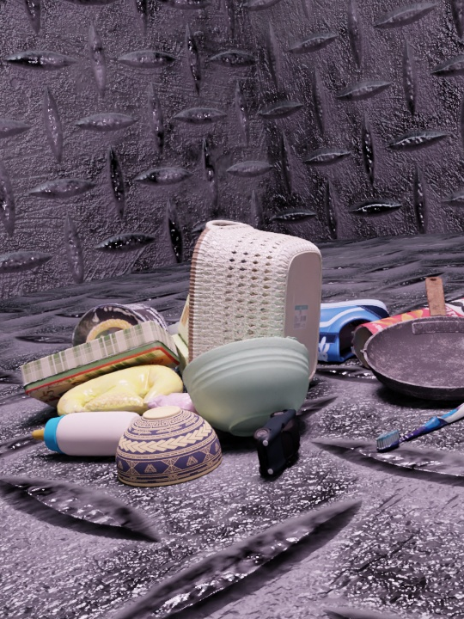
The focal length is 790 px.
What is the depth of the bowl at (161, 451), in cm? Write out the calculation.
Endpoints: (115, 452), (222, 452)
Real size ≈ 11.4 cm
Size in the image = 222 − 115 = 107 px
Depth = focal length × real size / size in the image = 790 × 11.4 / 107 = 84.2 cm
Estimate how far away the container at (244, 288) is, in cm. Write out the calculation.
Endpoints: (309, 241), (310, 375)
Real size ≈ 18.1 cm
Size in the image = √((310 − 309)² + (375 − 241)²) = 134 px
Depth = focal length × real size / size in the image = 790 × 18.1 / 134 = 106.7 cm
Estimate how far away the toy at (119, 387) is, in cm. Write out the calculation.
Endpoints: (62, 395), (182, 391)
Real size ≈ 16.0 cm
Size in the image = √((182 − 62)² + (395 − 391)²) = 120 px
Depth = focal length × real size / size in the image = 790 × 16.0 / 120 = 105.3 cm
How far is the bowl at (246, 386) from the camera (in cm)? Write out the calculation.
Endpoints: (182, 379), (309, 379)
Real size ≈ 14.5 cm
Size in the image = 309 − 182 = 127 px
Depth = focal length × real size / size in the image = 790 × 14.5 / 127 = 90.2 cm
